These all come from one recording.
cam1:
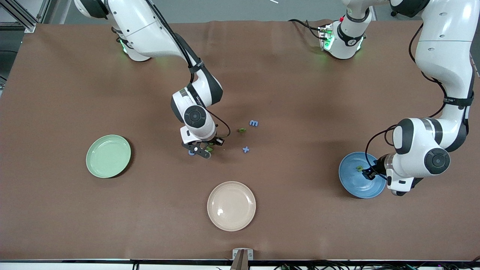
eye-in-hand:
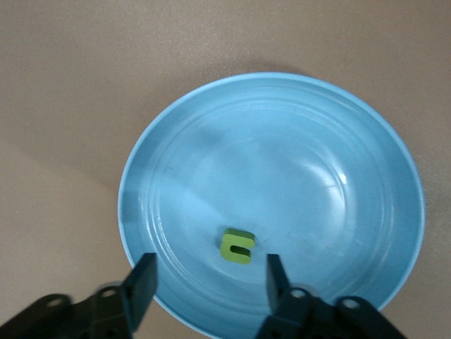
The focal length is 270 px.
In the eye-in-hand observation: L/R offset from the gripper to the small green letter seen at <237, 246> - Right 1.8 cm
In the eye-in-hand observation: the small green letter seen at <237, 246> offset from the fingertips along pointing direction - 3.9 cm
